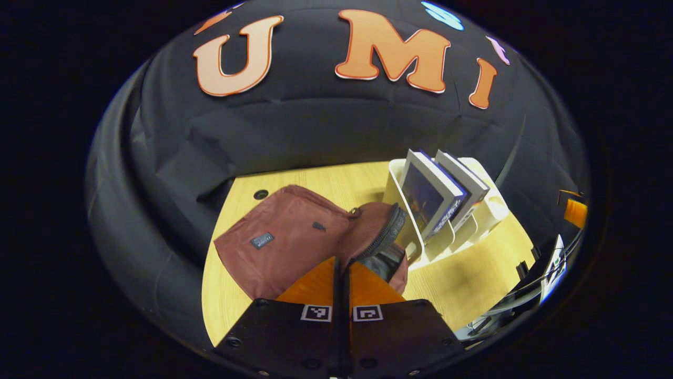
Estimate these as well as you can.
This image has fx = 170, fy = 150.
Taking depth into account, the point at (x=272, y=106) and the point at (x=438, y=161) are 18.3 inches apart.
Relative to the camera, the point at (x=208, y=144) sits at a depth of 17.1 inches.
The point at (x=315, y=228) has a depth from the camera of 14.3 inches.
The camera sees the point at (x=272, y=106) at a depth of 15.3 inches.
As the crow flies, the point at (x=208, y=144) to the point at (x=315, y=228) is 19.1 inches.
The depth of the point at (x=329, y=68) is 12.4 inches.
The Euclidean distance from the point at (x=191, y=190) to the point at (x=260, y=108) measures 16.5 inches.
